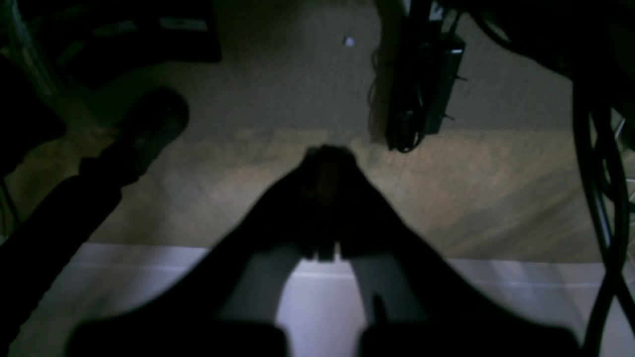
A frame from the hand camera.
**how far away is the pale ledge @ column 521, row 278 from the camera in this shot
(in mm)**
approximately 1003 millimeters

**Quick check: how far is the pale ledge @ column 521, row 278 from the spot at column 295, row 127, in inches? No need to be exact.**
approximately 40 inches

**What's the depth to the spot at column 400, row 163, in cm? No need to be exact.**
approximately 70 centimeters

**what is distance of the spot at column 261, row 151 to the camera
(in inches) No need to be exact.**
approximately 28 inches

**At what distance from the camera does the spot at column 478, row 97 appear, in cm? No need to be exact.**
approximately 56 centimeters

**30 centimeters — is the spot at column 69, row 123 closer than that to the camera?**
no

